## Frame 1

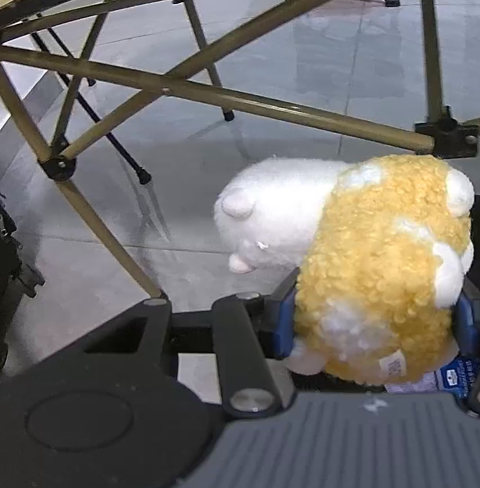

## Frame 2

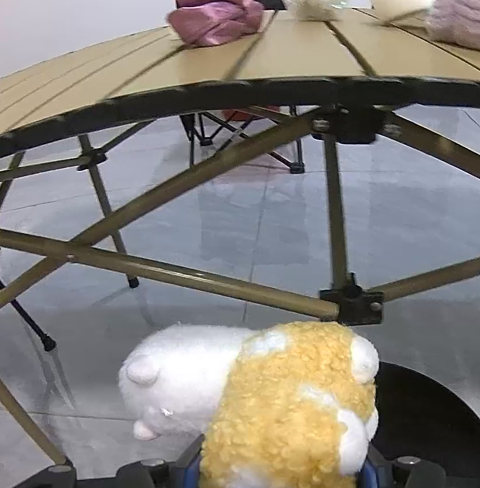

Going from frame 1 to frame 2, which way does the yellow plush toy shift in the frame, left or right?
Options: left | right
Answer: left
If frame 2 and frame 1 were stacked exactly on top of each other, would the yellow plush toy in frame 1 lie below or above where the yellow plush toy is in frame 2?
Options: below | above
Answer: above
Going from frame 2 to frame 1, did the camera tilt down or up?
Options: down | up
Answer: down
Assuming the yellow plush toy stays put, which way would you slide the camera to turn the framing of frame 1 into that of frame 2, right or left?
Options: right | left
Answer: right
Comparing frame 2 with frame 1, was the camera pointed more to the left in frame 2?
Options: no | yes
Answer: no
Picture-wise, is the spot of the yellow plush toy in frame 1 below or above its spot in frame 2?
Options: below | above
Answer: above
